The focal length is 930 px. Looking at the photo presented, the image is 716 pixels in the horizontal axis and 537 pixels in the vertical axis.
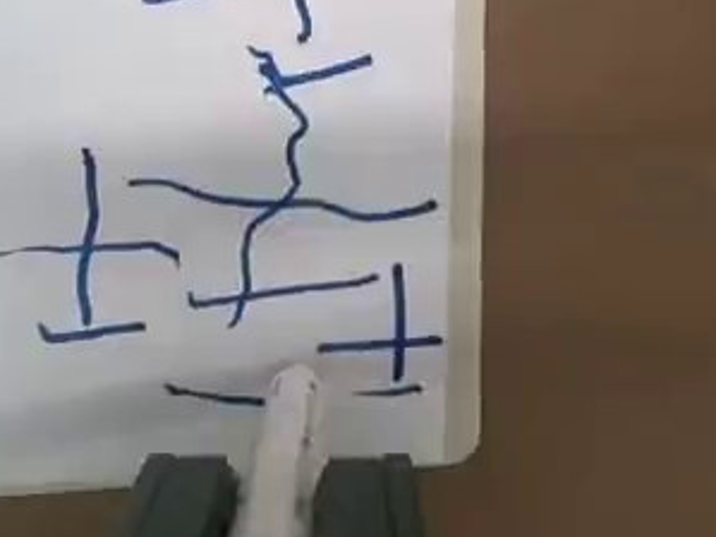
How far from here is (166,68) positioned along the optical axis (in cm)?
23.7

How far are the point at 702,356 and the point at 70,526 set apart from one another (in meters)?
0.193

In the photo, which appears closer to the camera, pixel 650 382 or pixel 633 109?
pixel 633 109

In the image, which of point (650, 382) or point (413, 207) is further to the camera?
point (650, 382)

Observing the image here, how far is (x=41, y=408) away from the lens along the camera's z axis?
10.19 inches

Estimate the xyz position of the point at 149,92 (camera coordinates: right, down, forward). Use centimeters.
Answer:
(-5.4, -4.6, 23.8)

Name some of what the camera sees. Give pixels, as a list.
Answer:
- blue pen (283, 425)

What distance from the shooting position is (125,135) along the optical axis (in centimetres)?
24.0

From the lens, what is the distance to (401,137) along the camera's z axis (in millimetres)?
250

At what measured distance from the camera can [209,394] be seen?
26.4 cm

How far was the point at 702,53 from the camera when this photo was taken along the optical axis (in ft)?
0.836

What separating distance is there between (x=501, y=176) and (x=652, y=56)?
0.173 ft

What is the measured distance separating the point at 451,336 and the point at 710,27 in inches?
4.41

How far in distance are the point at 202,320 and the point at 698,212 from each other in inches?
5.70

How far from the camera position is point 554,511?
0.953 ft

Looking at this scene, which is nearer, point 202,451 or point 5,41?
point 5,41

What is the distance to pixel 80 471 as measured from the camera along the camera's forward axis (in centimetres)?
26.6

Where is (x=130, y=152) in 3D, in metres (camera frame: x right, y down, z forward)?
(-0.060, -0.031, 0.241)
